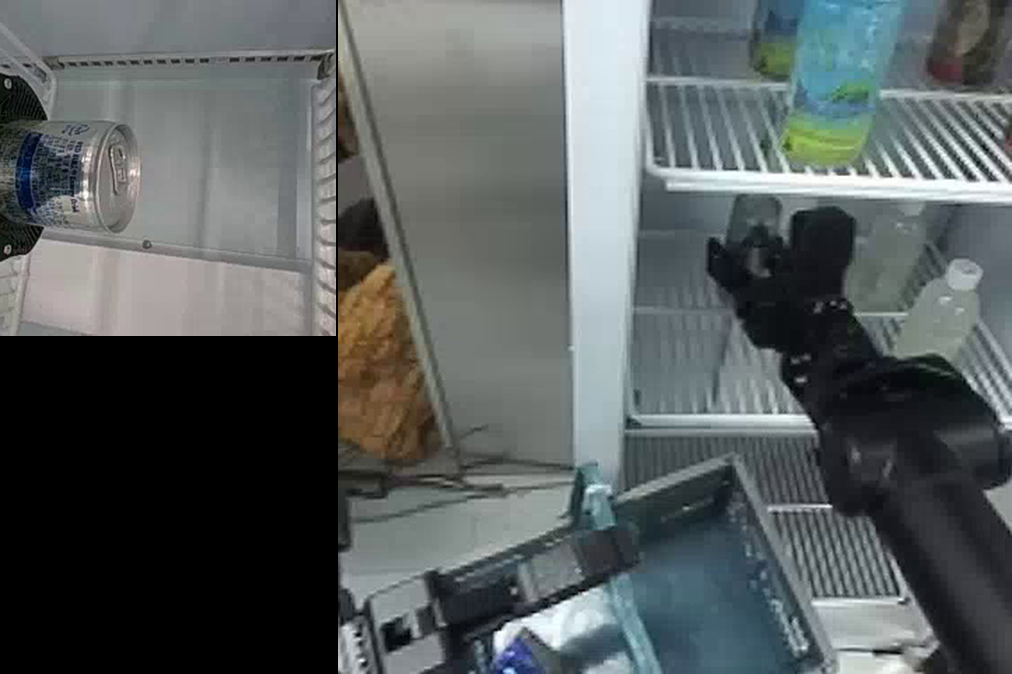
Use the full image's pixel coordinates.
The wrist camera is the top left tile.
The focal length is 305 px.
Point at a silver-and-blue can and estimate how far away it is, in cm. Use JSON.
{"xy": [58, 175], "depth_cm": 12.9}
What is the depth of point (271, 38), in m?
0.25
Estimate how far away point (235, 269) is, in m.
0.27
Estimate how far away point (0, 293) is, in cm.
31.1
